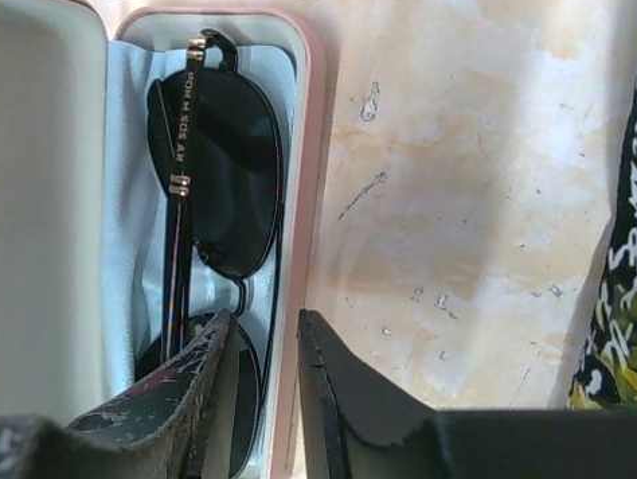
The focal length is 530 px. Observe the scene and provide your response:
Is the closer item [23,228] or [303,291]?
[23,228]

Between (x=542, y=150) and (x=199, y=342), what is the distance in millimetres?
93

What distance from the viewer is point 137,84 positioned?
150 millimetres

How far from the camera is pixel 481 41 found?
0.132m

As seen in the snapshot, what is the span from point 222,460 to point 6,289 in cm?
7.3

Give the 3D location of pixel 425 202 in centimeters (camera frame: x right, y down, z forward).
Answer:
(2.9, -1.0, 14.5)

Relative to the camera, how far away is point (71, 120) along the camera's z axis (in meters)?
0.141

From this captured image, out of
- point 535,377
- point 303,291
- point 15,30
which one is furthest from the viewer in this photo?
point 303,291

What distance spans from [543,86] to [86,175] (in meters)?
0.123

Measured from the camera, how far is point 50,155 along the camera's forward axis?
0.137 meters

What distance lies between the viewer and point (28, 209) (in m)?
0.134

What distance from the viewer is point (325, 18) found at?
147mm

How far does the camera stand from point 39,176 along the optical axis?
135mm

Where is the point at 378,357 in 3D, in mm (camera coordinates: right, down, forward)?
(18, 35, 158)

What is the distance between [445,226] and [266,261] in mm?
52

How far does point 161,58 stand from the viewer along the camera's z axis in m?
0.155

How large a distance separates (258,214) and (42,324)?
69 mm

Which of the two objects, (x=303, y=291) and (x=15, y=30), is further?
(x=303, y=291)

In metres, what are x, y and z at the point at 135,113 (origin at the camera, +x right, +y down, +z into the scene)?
(-0.053, -0.037, 0.150)

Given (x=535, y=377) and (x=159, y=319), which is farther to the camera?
(x=159, y=319)

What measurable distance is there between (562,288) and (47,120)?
13.9 cm

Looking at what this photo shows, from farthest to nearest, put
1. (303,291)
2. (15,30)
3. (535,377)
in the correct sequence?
(303,291) → (535,377) → (15,30)

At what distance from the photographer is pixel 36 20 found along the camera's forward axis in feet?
0.404
